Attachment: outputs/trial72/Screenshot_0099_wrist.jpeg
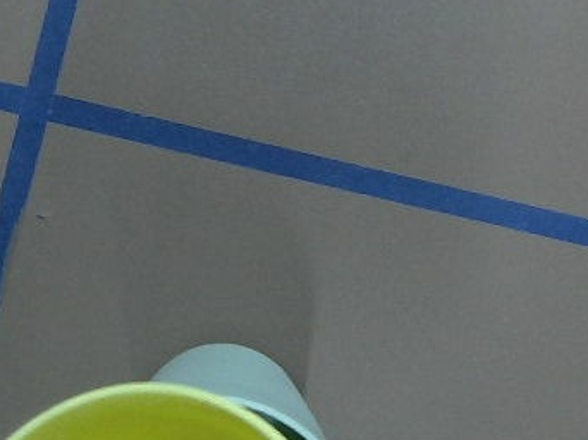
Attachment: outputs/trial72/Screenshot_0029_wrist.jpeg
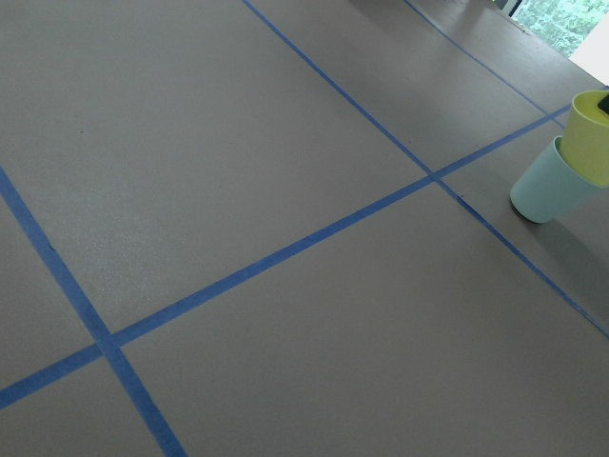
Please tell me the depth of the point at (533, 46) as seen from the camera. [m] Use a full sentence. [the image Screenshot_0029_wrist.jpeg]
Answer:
The z-distance from the camera to the point at (533, 46) is 1.008 metres.
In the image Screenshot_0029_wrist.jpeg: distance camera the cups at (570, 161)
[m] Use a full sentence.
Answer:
The estimated depth of the cups at (570, 161) from the camera is 0.464 metres.
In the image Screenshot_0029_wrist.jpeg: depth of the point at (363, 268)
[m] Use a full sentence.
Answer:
The range from the camera to the point at (363, 268) is 0.388 metres.
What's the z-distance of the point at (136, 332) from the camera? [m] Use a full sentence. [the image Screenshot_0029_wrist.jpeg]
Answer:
Relative to the camera, the point at (136, 332) sits at a depth of 0.282 metres.
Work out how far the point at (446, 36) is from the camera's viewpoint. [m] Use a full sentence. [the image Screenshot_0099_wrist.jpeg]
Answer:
The point at (446, 36) is at a depth of 0.290 metres.
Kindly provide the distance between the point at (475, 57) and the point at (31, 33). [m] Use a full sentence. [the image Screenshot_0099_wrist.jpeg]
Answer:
The 3D distance between the point at (475, 57) and the point at (31, 33) comes to 0.161 metres.
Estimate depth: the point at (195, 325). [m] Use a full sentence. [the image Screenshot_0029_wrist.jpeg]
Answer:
From where the picture was taken, the point at (195, 325) is about 0.300 metres away.
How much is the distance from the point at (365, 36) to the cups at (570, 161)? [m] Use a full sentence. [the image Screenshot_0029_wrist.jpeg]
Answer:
The point at (365, 36) and the cups at (570, 161) are 0.389 metres apart.
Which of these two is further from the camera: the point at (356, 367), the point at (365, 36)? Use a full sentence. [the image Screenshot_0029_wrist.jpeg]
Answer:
Comparing how far the point at (356, 367) and the point at (365, 36) are from the camera, the farther is the point at (365, 36).
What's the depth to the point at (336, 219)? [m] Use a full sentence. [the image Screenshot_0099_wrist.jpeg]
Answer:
The distance from the camera to the point at (336, 219) is 0.290 metres.
